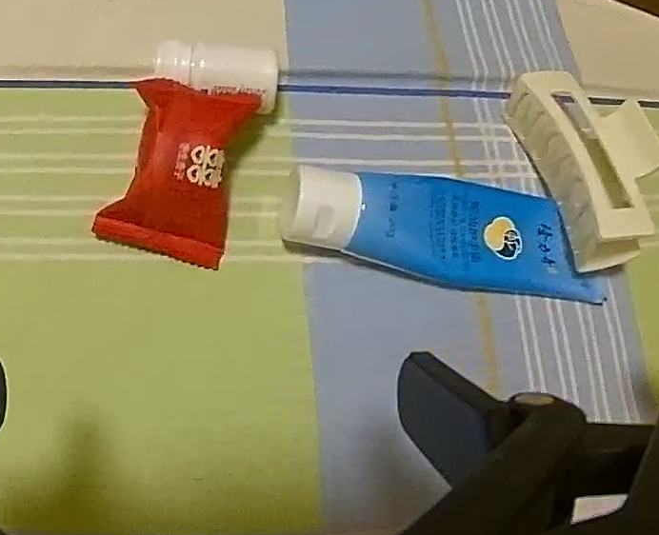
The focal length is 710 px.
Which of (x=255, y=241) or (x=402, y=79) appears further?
(x=402, y=79)

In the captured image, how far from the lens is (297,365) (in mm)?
254

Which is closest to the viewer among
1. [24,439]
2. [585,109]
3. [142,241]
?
[24,439]

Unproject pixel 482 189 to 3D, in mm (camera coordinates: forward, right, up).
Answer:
(284, 63, 30)

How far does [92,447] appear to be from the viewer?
22.8cm

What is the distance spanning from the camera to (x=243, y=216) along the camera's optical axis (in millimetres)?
267

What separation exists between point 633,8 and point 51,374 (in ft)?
1.15

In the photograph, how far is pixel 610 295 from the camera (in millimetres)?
296

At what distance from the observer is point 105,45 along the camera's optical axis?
274mm

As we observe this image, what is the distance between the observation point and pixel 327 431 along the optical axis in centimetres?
25.0

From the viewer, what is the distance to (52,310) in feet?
0.78

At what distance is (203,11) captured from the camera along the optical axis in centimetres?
29.0

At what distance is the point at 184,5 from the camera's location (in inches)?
11.36

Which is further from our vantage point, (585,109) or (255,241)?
(585,109)

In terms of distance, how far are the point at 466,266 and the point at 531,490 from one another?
195 mm

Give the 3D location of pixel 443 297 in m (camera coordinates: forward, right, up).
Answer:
(0.276, 0.045, -0.012)

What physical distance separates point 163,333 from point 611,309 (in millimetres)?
188

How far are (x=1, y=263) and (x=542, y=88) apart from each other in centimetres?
22.9

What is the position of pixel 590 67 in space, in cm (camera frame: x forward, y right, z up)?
(33.5, 13.6, 9.7)

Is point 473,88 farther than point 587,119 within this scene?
Yes

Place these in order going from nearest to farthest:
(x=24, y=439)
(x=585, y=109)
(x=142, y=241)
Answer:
(x=24, y=439) → (x=142, y=241) → (x=585, y=109)

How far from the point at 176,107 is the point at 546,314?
169mm

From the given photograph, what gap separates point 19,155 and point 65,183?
0.02 meters
